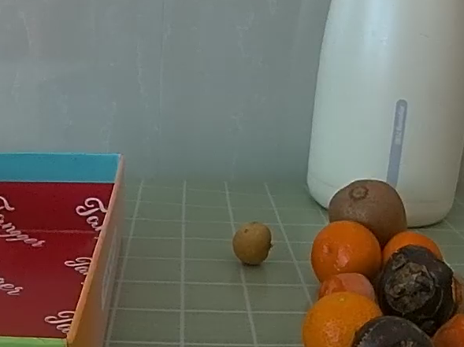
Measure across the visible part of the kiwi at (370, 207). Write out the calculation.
True size ≈ 4.8 cm
Opposite edges: (338, 191), (407, 225)
Apparent size = √((407 - 338)² + (225 - 191)²) = 77 px
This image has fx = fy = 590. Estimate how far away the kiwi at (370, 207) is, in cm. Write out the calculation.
Depth = focal length · true size / apparent size = 590 · 4.8 / 77 = 36.8 cm
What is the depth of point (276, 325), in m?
0.31
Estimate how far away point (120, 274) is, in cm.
35.4
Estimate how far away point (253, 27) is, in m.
0.51
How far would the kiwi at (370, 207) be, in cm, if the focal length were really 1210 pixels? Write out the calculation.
Depth = focal length · true size / apparent size = 1210 · 4.8 / 77 = 75.4 cm
